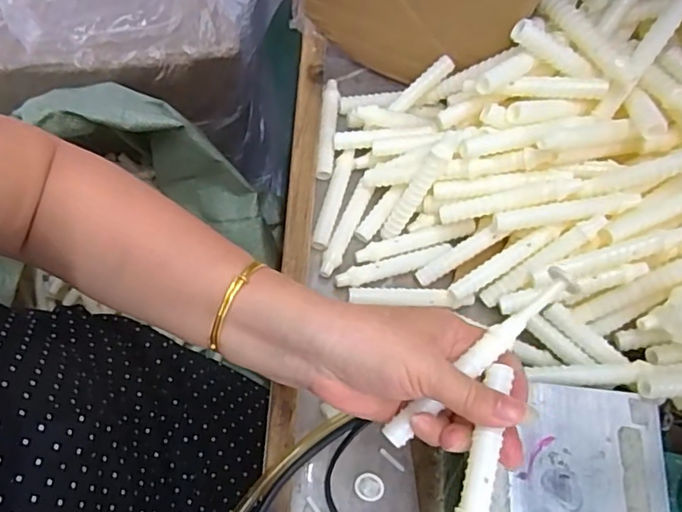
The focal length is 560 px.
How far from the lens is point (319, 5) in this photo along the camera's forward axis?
0.49 m

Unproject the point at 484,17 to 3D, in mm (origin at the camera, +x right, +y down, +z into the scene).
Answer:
(100, -169, 452)

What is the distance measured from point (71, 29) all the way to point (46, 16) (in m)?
0.04

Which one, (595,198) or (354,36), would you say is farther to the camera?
(354,36)

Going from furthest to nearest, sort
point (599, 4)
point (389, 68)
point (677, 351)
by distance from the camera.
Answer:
point (389, 68)
point (599, 4)
point (677, 351)

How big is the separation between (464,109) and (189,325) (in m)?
0.27

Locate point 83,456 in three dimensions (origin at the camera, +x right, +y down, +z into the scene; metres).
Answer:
(-0.153, 0.119, 0.306)

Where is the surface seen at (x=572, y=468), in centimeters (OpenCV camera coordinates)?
(14.1, 13.3, 36.0)

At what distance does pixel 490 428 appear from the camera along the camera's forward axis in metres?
0.29

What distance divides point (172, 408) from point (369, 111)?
0.29 m

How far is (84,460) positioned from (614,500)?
1.051 ft

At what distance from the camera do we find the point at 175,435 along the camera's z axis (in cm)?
43.3

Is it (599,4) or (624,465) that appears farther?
(599,4)

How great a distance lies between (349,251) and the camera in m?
0.46

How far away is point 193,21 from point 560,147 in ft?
1.91

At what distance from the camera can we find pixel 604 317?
42.6 centimetres

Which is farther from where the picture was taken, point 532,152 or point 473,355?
point 532,152

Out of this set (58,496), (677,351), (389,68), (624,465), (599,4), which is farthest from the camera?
(389,68)

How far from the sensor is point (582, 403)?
1.239ft

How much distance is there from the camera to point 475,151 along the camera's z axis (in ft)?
1.40

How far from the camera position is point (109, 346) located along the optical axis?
444 mm

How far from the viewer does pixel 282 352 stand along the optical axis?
29.6 cm

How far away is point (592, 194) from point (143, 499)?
14.82 inches
